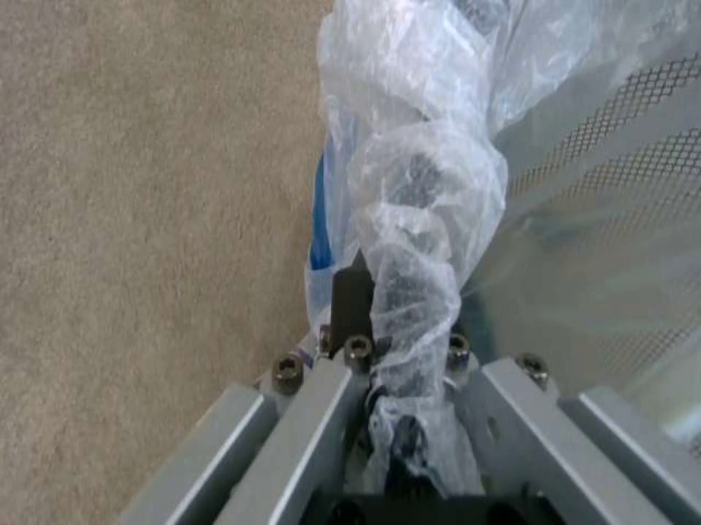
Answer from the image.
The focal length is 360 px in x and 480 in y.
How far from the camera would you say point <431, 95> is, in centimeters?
It's roughly 10.5 cm from the lens.

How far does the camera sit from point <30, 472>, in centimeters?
Depth: 31.6 cm.

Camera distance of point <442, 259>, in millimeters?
Looks like 103 mm.

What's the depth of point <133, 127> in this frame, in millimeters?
It's 361 mm away.

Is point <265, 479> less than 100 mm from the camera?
yes

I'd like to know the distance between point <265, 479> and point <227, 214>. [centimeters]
Approximately 34.6 cm.

